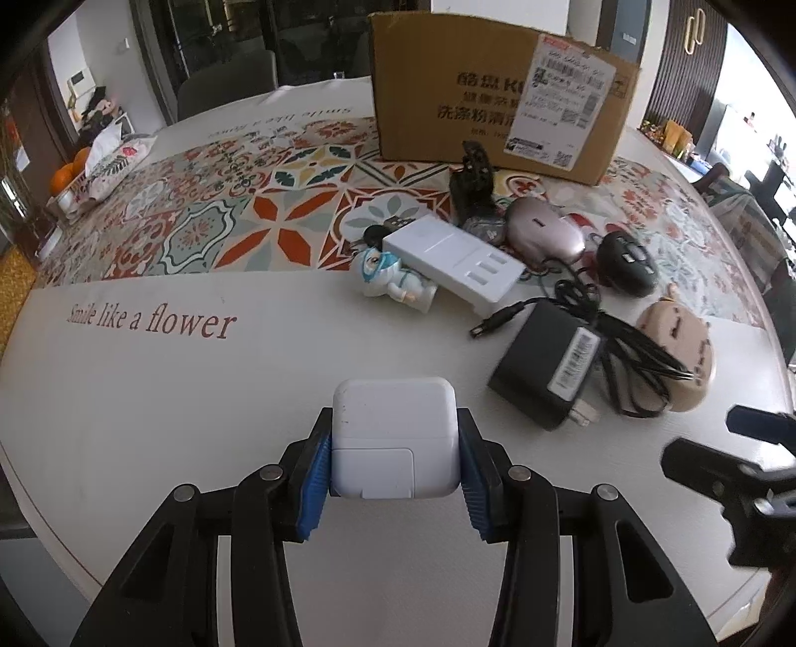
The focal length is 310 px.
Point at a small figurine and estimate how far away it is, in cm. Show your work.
Position in the image: (379, 272)
Endpoints: (350, 265), (434, 293)
Size in pixels = sqrt((434 - 350)^2 + (293 - 265)^2) = 89 px
True size ≈ 4.8 cm
Distance from the camera = focal length * true size / size in pixels = 310 * 4.8 / 89 = 16.7 cm
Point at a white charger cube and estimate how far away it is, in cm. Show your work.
Position in the image: (393, 430)
Endpoints: (332, 440), (458, 436)
Size in pixels = sqrt((458 - 332)^2 + (440 - 436)^2) = 126 px
True size ≈ 4.2 cm
Distance from the camera = focal length * true size / size in pixels = 310 * 4.2 / 126 = 10.3 cm
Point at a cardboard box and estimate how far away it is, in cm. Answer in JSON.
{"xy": [448, 88], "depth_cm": 17.9}
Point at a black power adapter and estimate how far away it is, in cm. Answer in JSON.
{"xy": [543, 372], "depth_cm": 12.3}
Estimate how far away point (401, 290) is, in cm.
15.8
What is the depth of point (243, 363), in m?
0.162
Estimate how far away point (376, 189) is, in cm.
23.5
